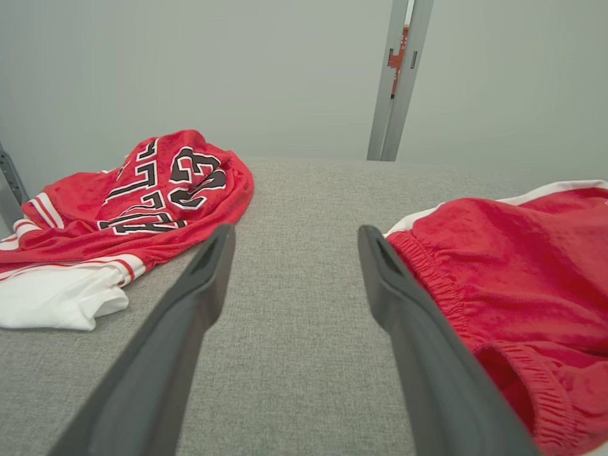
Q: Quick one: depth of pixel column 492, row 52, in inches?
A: about 25.8 inches
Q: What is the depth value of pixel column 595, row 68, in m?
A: about 0.675 metres
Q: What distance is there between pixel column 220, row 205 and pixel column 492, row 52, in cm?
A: about 69.9 centimetres
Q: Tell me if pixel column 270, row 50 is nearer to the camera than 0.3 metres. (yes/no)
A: no
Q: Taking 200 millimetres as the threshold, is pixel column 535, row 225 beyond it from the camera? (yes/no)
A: yes
